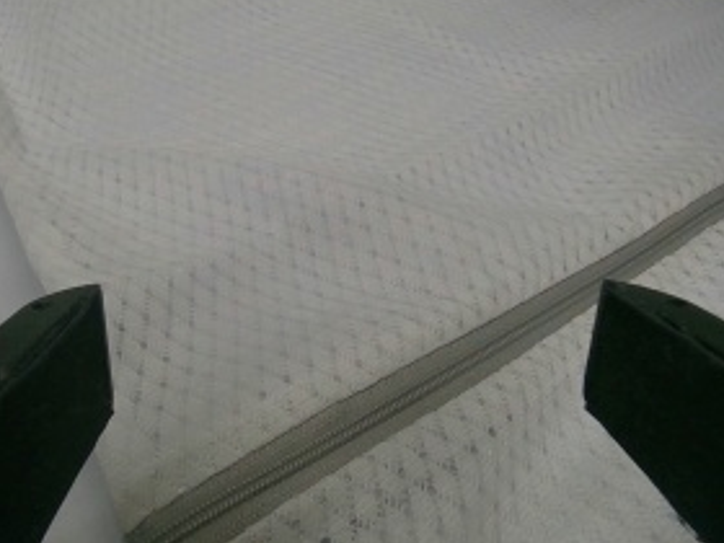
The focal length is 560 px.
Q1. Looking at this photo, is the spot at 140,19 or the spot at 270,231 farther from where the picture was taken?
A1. the spot at 140,19

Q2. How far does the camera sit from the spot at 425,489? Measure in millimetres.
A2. around 127 mm

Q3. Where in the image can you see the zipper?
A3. 466,365

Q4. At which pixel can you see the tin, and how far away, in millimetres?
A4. I can't find the tin in this picture.

